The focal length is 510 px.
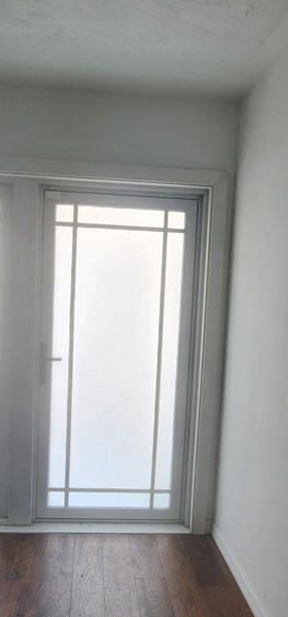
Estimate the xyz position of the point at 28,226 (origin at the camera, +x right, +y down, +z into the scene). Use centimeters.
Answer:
(-68, -46, 306)

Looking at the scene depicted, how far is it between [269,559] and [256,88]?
7.65ft

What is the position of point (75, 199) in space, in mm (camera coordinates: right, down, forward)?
(-410, -634, 3155)

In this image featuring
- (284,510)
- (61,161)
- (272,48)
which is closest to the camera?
(284,510)

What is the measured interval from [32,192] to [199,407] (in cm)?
162

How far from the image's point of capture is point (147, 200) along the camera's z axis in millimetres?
3207

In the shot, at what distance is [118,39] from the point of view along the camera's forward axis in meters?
2.45

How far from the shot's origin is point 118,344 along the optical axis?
3.19 metres

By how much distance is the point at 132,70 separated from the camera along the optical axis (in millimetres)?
2774

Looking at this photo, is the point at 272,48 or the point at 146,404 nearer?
the point at 272,48

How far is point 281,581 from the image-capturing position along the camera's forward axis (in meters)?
2.02

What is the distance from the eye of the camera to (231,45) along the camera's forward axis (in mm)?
2448

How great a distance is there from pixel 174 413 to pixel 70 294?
1009mm

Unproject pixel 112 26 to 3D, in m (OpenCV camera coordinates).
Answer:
(-0.14, -1.19, 2.33)

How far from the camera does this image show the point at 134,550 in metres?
2.86

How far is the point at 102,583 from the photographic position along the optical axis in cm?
248

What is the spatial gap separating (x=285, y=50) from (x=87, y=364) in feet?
6.38

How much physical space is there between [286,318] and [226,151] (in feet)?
4.34

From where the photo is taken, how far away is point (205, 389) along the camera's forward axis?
10.1ft

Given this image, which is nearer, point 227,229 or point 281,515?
point 281,515

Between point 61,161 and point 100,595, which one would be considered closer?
point 100,595

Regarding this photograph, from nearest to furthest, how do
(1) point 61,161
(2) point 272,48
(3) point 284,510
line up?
(3) point 284,510 < (2) point 272,48 < (1) point 61,161

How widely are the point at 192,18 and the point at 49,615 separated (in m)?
2.65
